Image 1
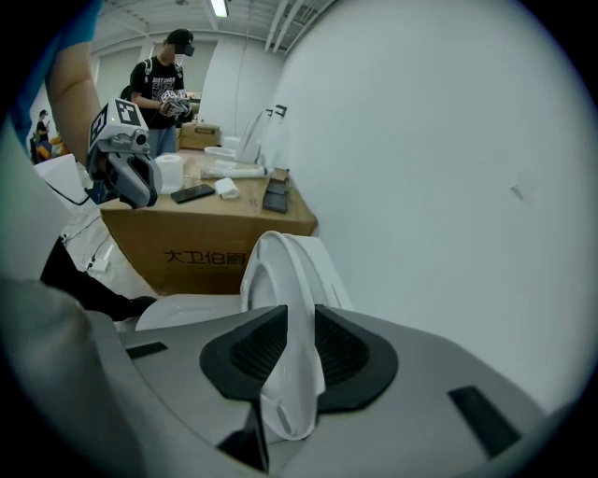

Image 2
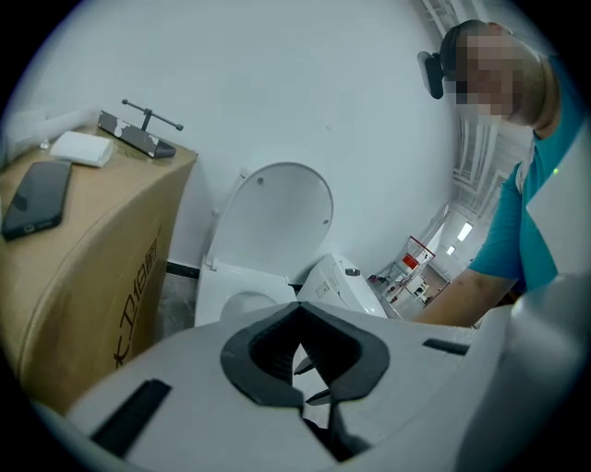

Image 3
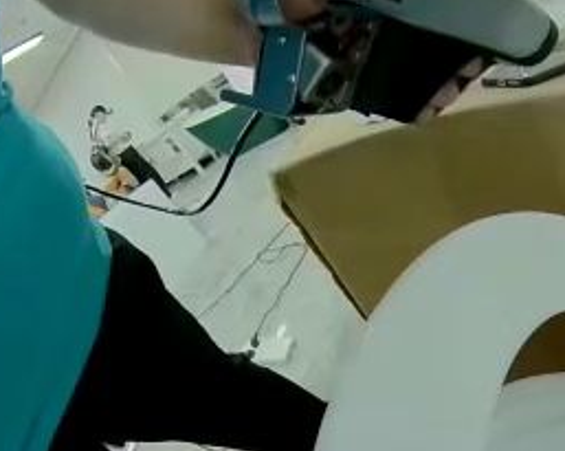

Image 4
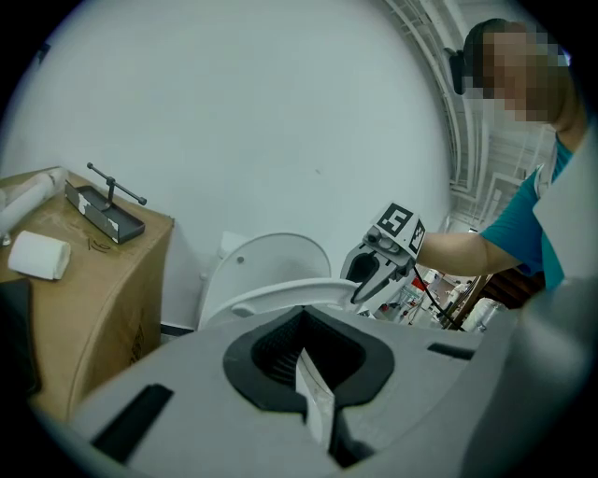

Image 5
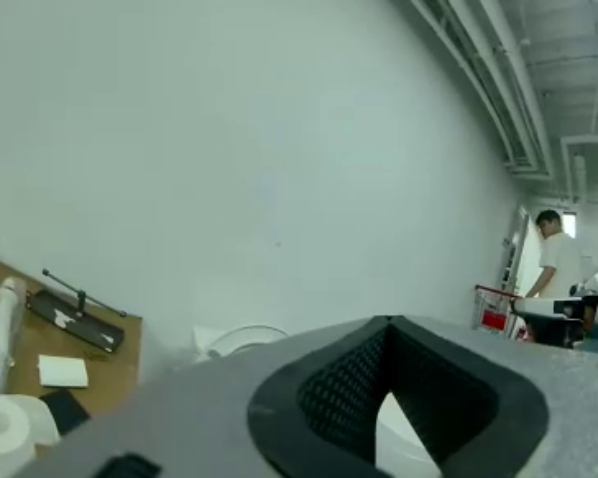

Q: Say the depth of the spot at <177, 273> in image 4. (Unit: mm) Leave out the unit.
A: 445
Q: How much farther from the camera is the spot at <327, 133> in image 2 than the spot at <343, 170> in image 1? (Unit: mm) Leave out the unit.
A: 109
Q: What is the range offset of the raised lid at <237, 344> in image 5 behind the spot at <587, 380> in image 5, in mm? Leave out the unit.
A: 732
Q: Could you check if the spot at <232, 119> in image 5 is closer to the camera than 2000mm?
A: yes
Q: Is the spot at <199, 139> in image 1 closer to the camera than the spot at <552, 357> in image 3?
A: no
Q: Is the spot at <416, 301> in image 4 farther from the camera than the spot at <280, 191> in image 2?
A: yes
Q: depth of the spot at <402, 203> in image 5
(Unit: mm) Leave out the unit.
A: 1279
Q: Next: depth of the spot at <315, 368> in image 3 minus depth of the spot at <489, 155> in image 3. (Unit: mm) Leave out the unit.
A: 715
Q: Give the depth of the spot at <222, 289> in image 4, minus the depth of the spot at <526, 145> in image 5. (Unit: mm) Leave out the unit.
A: -1202
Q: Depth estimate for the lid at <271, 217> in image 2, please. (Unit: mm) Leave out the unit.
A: 416
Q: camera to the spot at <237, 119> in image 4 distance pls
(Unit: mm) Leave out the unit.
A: 346
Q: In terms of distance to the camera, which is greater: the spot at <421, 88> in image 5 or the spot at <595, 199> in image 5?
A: spot at <595, 199> in image 5
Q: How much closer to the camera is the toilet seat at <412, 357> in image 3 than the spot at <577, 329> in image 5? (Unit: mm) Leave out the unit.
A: 110
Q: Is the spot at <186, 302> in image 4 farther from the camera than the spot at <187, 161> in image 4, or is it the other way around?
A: spot at <186, 302> in image 4
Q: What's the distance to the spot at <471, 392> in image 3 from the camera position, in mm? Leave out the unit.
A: 82
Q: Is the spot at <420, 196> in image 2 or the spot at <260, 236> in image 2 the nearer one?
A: spot at <260, 236> in image 2
